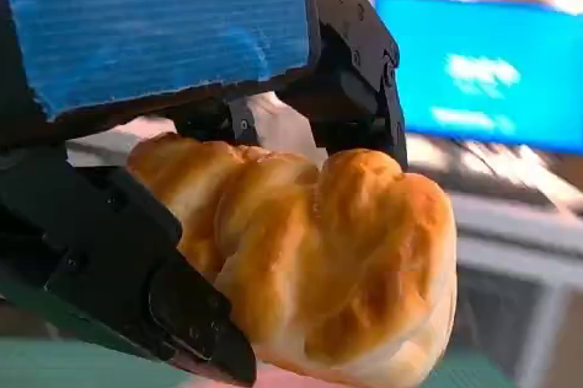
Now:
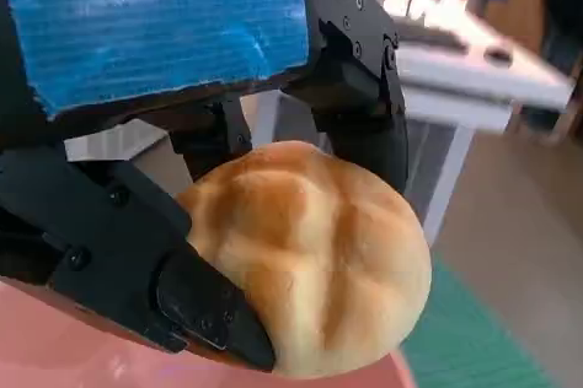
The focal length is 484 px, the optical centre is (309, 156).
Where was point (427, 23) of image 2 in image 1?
[511, 180]
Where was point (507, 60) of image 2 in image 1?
out of view
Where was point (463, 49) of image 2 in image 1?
[548, 207]
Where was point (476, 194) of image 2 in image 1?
[572, 364]
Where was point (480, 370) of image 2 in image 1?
out of view
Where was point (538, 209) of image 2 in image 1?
out of view
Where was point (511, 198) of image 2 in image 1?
out of view
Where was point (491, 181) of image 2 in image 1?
out of view
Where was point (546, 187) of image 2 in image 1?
out of view
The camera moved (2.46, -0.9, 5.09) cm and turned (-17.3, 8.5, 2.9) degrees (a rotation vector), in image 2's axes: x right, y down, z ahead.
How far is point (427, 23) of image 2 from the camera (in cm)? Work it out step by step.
Same point in image 1: (511, 180)
Lens distortion: small
Corrected for the turn = (511, 180) rotated by (17.3, -8.5, -2.9) degrees = (433, 25)
Disparity in x = 433 - 427 = 6 px, too small to triangulate
Estimated depth: about 122.4 cm
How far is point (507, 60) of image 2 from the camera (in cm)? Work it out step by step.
Same point in image 1: out of view, so can't triangulate
Estimated depth: about 113.0 cm
